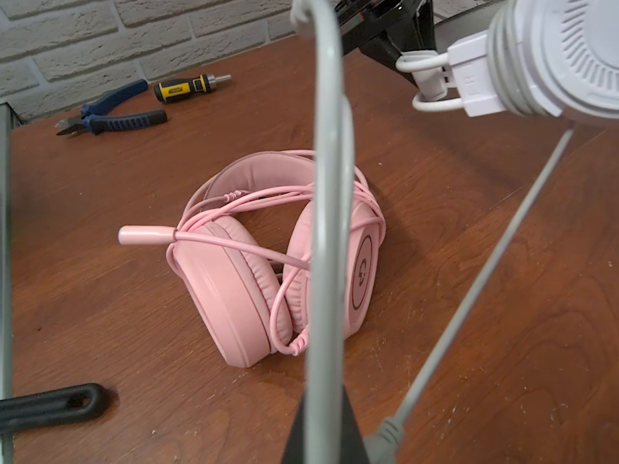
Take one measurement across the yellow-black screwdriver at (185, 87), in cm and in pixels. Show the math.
Real span ≈ 11.8 cm
Edges: (155, 95), (230, 76)
Apparent span = √((230 - 155)² + (95 - 76)²) = 77 px
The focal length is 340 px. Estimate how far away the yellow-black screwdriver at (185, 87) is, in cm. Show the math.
Depth = focal length · real span / apparent span = 340 · 11.8 / 77 = 52.1 cm
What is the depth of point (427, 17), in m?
0.27
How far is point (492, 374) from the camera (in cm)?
25.2
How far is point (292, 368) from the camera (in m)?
0.26
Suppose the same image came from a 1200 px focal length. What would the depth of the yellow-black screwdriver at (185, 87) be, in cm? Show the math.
Depth = focal length · real span / apparent span = 1200 · 11.8 / 77 = 183.9 cm
